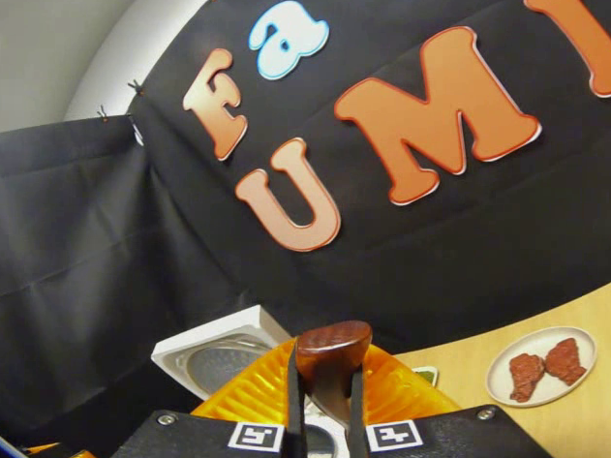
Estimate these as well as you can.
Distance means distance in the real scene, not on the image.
distance from point <531, 347> to point <201, 122> ... 114.2 cm.
point <201, 122> z distance from camera ... 94.9 cm.
depth of point <381, 162> ... 67.7 cm.
